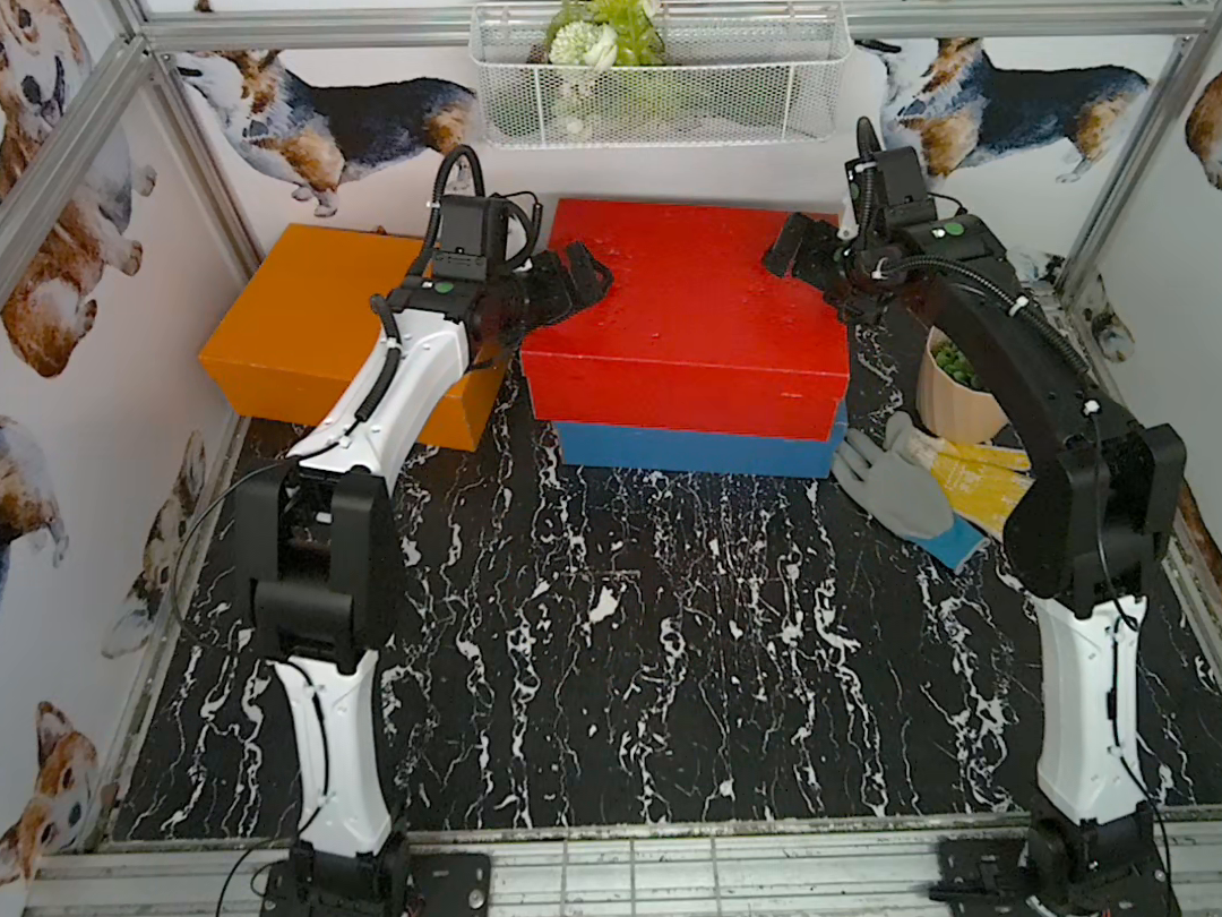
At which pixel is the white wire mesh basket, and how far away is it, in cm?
(766, 70), 85.7 cm
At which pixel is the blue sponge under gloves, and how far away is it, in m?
(960, 541), 0.974 m
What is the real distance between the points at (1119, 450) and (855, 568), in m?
0.428
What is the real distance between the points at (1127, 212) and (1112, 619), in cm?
73.5
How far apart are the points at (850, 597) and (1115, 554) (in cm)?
38.6
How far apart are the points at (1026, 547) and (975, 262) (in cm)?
22.3
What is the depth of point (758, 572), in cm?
95.9
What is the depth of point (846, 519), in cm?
100.5
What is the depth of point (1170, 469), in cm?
56.1
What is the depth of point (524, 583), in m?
0.954
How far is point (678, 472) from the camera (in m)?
1.043
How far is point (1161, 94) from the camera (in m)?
1.022
